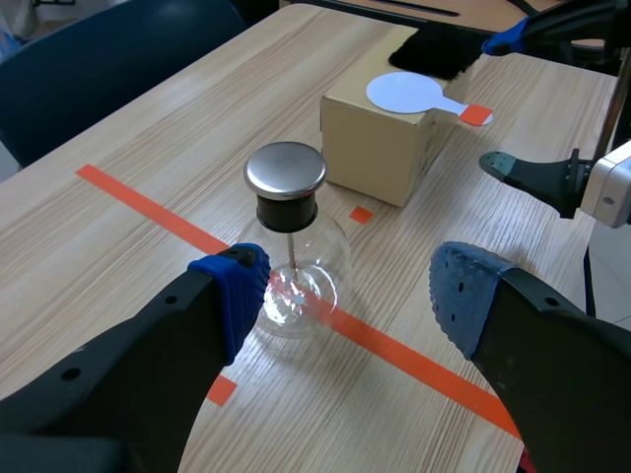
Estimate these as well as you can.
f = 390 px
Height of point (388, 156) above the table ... 66 millimeters
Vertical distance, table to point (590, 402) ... 229 millimeters
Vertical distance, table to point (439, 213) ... 0 millimeters
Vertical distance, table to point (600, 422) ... 229 millimeters
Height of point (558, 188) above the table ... 94 millimeters
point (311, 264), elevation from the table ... 78 millimeters
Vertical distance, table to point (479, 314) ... 209 millimeters
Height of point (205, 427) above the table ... 0 millimeters
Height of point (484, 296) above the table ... 214 millimeters
